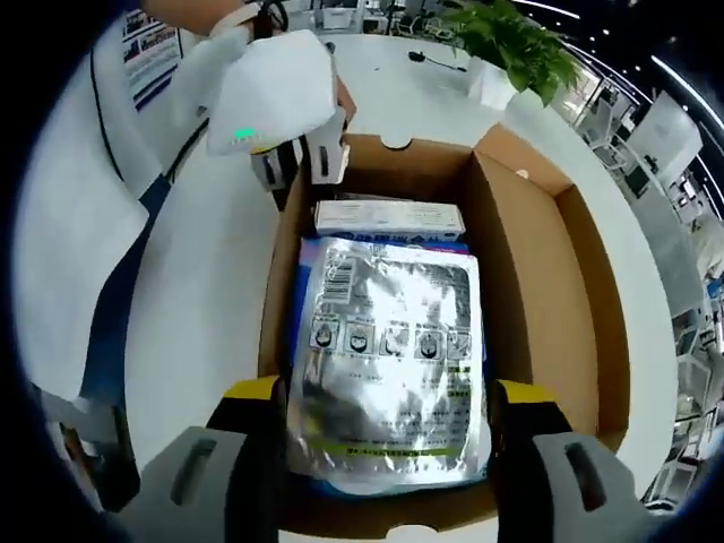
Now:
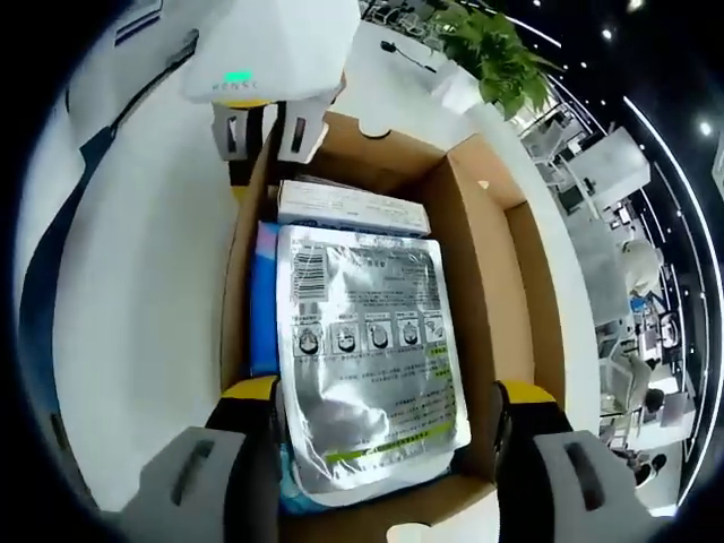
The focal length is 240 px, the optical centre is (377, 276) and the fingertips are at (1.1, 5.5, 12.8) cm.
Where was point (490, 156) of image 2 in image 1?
[519, 144]
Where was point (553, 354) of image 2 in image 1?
[618, 353]
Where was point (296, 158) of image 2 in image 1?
[328, 180]
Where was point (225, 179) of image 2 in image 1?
[273, 206]
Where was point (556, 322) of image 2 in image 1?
[619, 317]
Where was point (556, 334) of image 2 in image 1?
[619, 328]
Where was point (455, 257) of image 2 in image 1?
[493, 251]
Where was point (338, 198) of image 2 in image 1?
[370, 210]
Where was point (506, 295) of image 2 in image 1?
[554, 287]
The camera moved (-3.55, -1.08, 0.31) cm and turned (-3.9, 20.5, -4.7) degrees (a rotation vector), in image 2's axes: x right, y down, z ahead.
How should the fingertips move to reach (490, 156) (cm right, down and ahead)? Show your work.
Match in image 1: (519, 144)
Lens distortion: too large to triangulate
Depth by eye ≈ 20.7 cm
Right of the camera ≈ 11.8 cm
Down from the camera ≈ -12.5 cm
Offset = (right, down, depth) - fingertips = (11.8, -12.5, 20.7) - (1.1, 5.5, 12.8) = (10.7, -18.0, 7.9) cm
Between the fingers? no
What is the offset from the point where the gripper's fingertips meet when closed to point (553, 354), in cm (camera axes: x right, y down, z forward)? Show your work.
Match in image 1: (618, 353)
Lens distortion: too large to triangulate
Depth by eye ≈ 21.2 cm
Right of the camera ≈ 20.6 cm
Down from the camera ≈ 9.1 cm
Offset = (right, down, depth) - fingertips = (20.6, 9.1, 21.2) - (1.1, 5.5, 12.8) = (19.5, 3.6, 8.4) cm
Between the fingers? no
